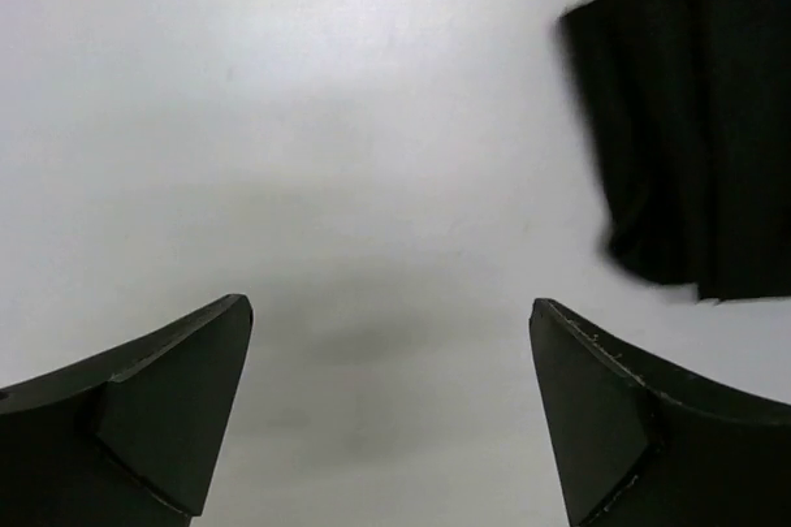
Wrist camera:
Along the tool axis, the clothing at pixel (713, 129) sits beyond the tool tip by 13.4 cm.
The off-center distance of the clothing at pixel (713, 129) from the gripper centerline is 16.4 cm to the right.
